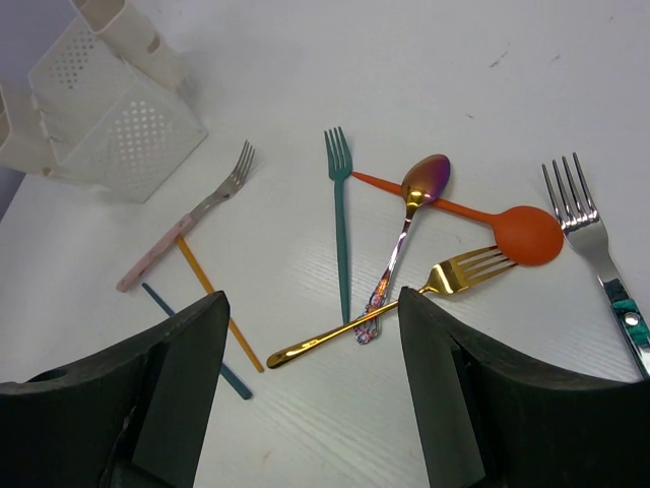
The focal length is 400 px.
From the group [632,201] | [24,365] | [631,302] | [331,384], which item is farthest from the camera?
[24,365]

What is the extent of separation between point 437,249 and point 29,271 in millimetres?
539

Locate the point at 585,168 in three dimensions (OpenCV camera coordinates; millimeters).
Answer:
(179, -55, 276)

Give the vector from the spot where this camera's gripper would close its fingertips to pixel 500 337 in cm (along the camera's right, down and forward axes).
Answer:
(12.1, 4.1, 11.9)

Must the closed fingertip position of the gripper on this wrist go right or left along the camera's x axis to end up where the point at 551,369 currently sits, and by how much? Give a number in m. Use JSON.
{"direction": "right", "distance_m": 0.048}

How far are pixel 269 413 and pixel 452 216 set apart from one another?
0.702 feet

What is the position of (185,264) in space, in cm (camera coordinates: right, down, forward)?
(-14.6, 1.8, 41.4)

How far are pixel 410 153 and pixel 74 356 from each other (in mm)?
423

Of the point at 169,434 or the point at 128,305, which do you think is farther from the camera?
the point at 128,305

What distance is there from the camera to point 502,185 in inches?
11.69

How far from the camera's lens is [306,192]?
37.4 cm

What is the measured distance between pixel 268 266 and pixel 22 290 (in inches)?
15.45

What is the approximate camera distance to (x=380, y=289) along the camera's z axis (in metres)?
0.307

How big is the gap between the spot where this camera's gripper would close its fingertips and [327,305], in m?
0.184

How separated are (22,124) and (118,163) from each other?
95mm

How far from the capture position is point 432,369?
0.103 meters

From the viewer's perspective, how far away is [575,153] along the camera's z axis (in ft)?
0.887

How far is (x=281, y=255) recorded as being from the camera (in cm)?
36.5

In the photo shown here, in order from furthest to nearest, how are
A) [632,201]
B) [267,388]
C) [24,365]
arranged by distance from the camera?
1. [24,365]
2. [267,388]
3. [632,201]

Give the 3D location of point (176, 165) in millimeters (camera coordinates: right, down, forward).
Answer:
(-175, -95, 463)

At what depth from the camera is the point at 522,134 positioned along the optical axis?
302 millimetres

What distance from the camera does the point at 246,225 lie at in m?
0.394

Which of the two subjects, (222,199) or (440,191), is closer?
(440,191)

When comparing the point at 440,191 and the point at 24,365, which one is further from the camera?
the point at 24,365

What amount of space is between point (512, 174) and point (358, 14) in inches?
9.68

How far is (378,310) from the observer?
0.994 feet

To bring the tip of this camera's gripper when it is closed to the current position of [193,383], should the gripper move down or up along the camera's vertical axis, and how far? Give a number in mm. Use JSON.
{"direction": "down", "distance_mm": 18}
